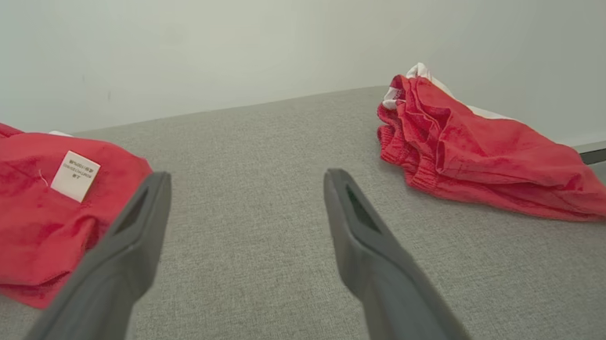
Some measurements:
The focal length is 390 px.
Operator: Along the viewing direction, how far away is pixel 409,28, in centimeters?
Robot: 70.1 centimeters
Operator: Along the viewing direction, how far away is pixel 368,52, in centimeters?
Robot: 70.2 centimeters
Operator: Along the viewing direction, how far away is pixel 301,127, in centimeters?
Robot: 43.0 centimeters
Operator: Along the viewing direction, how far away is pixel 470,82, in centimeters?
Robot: 77.8 centimeters
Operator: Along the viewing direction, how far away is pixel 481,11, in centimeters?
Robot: 71.8 centimeters
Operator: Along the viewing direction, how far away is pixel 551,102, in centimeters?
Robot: 84.4 centimeters
